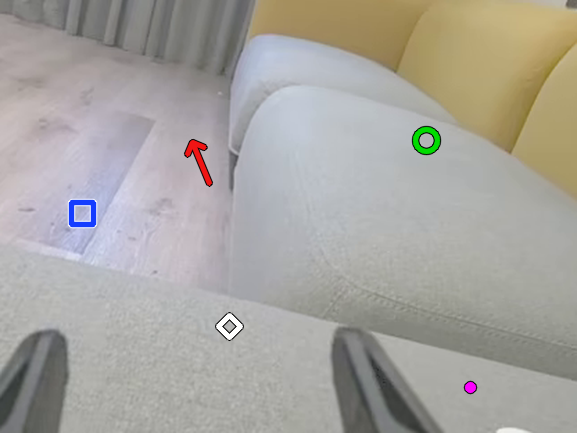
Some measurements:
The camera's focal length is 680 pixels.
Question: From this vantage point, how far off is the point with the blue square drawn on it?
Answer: 1.43 meters

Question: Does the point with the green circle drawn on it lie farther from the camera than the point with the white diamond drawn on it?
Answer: yes

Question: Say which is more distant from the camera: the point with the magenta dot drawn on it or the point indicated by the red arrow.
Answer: the point indicated by the red arrow

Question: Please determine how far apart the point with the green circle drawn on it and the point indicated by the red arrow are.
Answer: 1.12 meters

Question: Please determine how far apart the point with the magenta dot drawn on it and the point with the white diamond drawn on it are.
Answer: 0.15 meters

